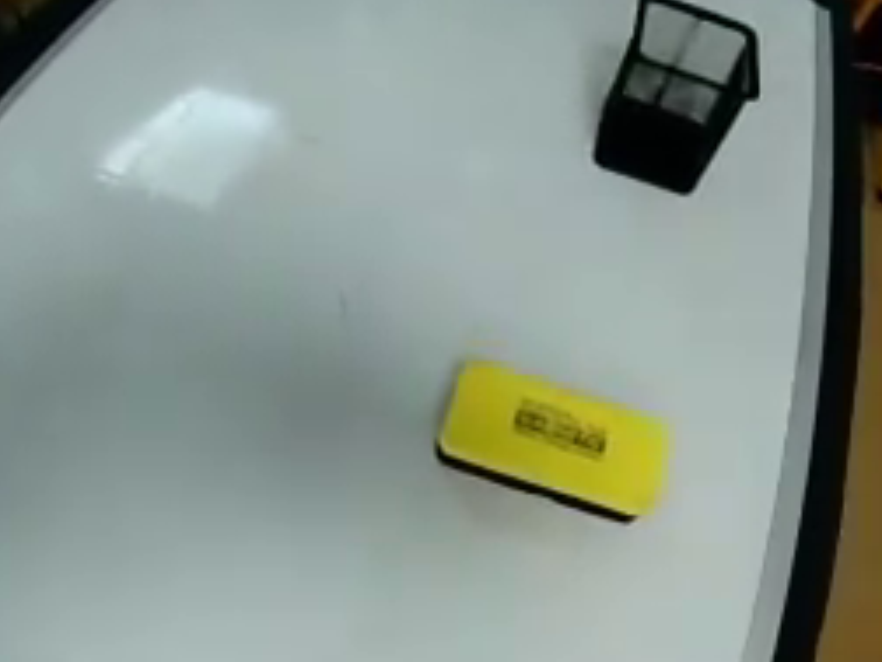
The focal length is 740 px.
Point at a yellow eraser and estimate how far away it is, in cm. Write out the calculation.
Location: (516, 429)
Endpoints: (451, 407), (662, 479)
Size in the image = √((662 − 451)² + (479 − 407)²) = 223 px
Physical size ≈ 10.8 cm
Distance from the camera = focal length × physical size / size in the image = 740 × 10.8 / 223 = 35.8 cm
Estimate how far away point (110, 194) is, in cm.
40.4
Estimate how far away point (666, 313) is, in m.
0.421
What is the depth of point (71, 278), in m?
0.377
